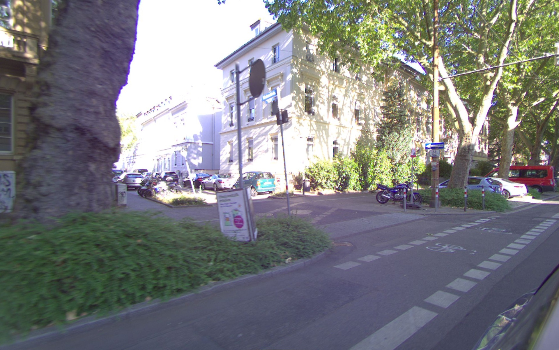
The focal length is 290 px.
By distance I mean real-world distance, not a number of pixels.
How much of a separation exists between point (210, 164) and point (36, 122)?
3795cm

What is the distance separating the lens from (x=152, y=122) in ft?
178

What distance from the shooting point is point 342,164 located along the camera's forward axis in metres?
19.7

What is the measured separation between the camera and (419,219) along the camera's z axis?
1007 cm

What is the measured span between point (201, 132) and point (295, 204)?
29825 millimetres

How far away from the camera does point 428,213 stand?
11.2 m

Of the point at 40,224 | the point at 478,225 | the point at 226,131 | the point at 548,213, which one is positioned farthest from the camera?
the point at 226,131

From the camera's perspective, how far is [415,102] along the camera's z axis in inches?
1402

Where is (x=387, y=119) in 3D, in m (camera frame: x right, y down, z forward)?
(9.82, -4.43, 25.36)

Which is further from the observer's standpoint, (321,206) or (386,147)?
(386,147)

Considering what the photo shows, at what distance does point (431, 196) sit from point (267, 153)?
13.0 meters

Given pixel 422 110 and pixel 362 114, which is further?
pixel 422 110

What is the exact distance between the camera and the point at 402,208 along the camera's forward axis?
12331 mm

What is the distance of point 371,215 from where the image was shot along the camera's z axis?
10408mm

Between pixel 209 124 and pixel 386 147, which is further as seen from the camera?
pixel 209 124

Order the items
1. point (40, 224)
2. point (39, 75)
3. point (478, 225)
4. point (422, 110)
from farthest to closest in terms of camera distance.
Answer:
point (422, 110), point (478, 225), point (39, 75), point (40, 224)

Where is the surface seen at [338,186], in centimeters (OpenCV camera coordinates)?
(440, 100, 2020)

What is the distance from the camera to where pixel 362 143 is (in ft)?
82.3

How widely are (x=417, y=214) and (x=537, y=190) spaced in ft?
55.0

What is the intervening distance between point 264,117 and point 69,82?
20967 millimetres

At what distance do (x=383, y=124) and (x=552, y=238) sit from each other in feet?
63.7

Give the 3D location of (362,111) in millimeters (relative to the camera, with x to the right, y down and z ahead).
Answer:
(8390, -5569, 28059)

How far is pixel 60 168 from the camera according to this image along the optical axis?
3790 millimetres
